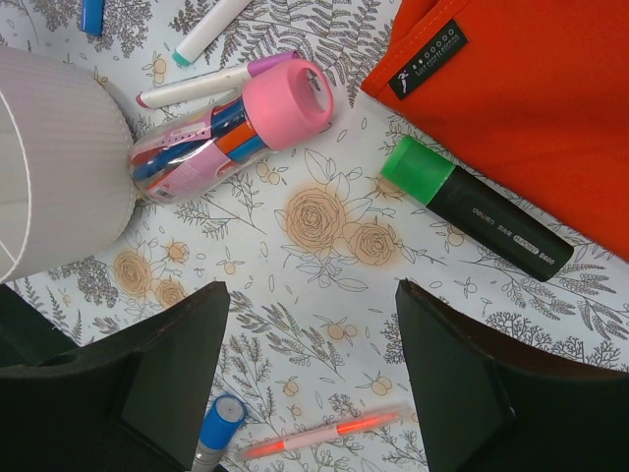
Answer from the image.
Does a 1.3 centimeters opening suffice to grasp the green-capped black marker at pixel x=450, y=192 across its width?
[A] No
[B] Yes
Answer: [A] No
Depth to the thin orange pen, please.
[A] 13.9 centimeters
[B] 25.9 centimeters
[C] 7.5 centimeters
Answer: [B] 25.9 centimeters
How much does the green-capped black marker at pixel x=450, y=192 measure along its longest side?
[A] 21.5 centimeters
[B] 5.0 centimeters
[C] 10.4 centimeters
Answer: [C] 10.4 centimeters
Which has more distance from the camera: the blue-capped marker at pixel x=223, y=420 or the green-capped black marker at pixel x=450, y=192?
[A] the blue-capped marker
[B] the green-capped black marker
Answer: [A] the blue-capped marker
